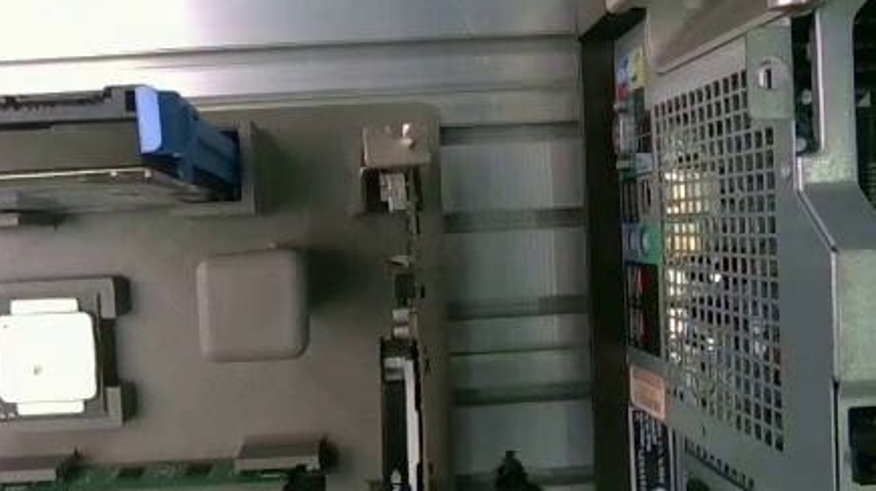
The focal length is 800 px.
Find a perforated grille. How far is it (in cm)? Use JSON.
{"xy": [713, 159], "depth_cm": 25.6}
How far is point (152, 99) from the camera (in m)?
0.192
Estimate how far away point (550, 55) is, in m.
0.358
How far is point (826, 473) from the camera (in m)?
0.200
